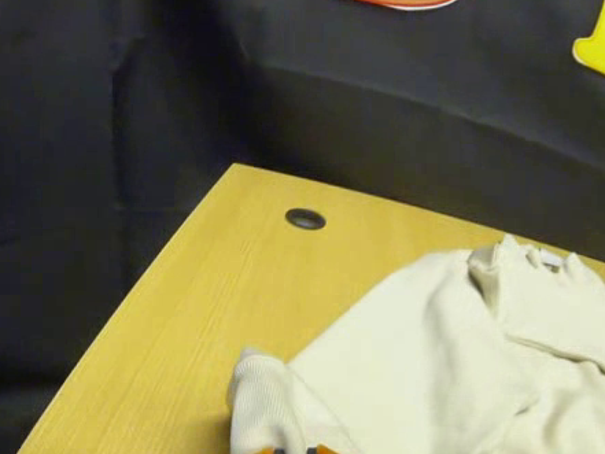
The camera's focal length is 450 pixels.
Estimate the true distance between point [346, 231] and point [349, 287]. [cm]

12.9

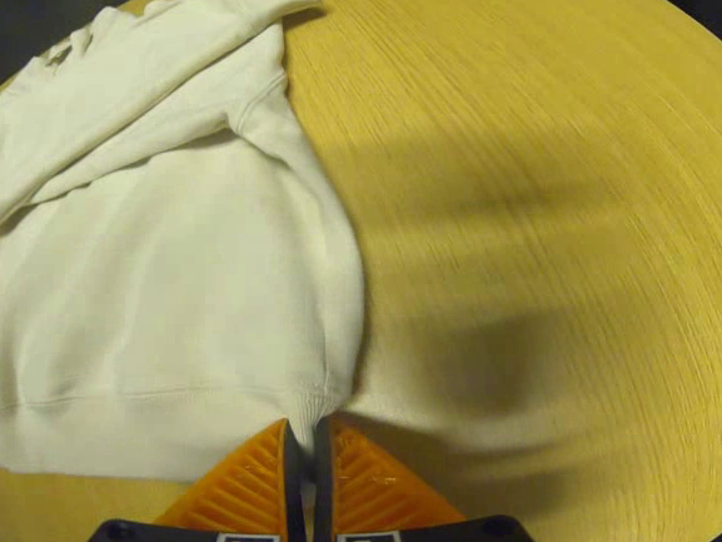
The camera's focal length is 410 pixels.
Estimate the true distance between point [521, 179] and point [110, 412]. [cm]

22.7

